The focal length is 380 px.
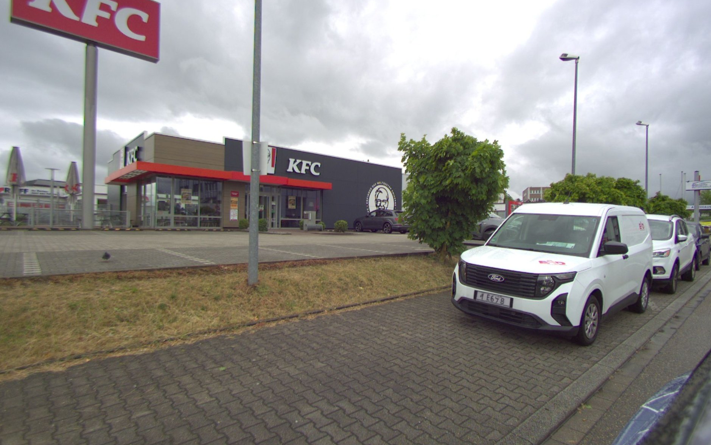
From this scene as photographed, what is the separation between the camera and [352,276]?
6.98m

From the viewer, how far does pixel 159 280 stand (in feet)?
17.1

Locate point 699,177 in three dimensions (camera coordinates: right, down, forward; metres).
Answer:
(36.77, -4.59, 40.38)

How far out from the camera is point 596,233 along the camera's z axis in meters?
5.11

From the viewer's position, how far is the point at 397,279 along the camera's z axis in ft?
24.7

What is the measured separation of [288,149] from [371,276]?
827 inches

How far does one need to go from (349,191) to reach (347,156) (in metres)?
2.74

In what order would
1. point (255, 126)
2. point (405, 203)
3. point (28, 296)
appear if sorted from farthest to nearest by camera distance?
point (405, 203) > point (255, 126) > point (28, 296)

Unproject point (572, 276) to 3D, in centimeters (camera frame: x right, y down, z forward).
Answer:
(261, 62, 454)

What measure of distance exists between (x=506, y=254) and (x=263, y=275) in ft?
12.1

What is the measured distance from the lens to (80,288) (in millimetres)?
4566

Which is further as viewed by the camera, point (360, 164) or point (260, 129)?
point (360, 164)

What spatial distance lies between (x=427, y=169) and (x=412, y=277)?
8.48 feet

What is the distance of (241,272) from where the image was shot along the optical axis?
608cm

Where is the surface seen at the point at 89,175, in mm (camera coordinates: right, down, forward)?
(-13008, -2217, 18283)

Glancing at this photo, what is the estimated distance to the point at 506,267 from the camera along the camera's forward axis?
4731mm

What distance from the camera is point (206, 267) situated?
19.1ft

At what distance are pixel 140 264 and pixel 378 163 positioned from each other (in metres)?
28.0

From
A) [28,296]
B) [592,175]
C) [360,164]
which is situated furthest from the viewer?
[360,164]

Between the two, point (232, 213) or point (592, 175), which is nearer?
point (592, 175)

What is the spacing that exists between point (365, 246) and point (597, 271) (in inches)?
305

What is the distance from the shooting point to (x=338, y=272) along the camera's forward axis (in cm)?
699

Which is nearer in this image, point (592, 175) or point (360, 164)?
point (592, 175)
